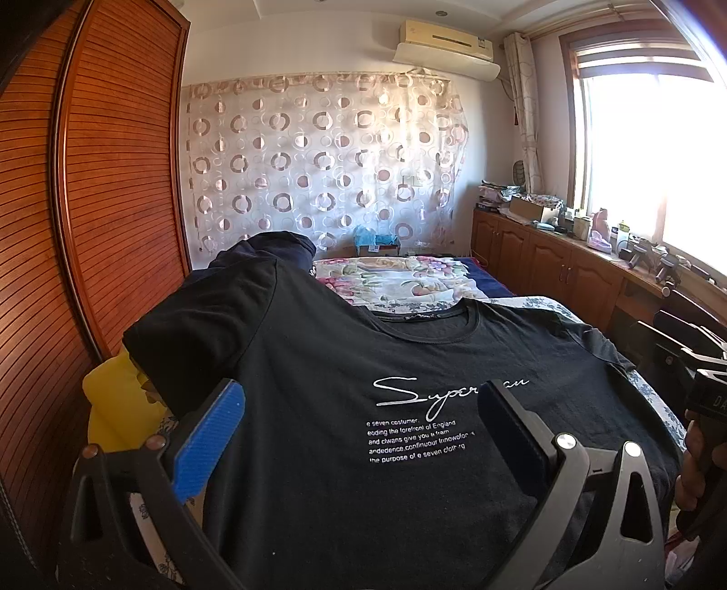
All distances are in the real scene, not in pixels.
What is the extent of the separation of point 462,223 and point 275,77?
76.01 inches

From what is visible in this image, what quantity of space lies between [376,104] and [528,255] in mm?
1531

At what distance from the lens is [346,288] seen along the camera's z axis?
3.940 ft

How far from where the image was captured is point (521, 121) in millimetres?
1584

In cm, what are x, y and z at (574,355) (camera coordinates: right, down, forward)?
(31.9, 7.9, 32.1)

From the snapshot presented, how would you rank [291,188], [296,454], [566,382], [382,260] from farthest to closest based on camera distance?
[291,188] → [382,260] → [566,382] → [296,454]

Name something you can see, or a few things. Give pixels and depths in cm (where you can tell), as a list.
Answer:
- black T-shirt (341,408): 25.5 cm
- bright window (649,150)
- wooden slatted wardrobe (91,204)

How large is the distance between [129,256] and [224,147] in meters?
1.41

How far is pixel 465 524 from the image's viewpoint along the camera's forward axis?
0.15 m

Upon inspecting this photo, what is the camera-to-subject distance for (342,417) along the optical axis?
245 mm

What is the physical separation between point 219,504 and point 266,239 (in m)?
0.35

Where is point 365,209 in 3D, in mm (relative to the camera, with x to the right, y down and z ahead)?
(38, -709, 2054)

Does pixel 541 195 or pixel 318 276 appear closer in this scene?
pixel 318 276

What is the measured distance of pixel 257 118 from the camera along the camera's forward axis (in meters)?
1.60

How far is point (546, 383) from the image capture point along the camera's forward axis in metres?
0.28

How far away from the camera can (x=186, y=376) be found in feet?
0.73

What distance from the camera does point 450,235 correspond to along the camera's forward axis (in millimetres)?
2229

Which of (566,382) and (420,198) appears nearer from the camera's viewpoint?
(566,382)
